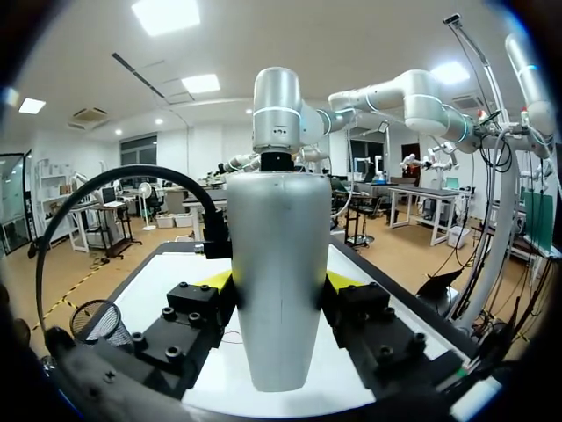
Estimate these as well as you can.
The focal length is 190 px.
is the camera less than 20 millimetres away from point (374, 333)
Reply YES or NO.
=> NO
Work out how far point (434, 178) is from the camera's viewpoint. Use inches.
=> 160.2 inches
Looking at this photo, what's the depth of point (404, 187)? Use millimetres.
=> 2982 millimetres
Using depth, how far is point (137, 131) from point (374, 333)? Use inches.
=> 245.4 inches
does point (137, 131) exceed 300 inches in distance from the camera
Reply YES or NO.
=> NO
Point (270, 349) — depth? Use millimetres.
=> 87 millimetres
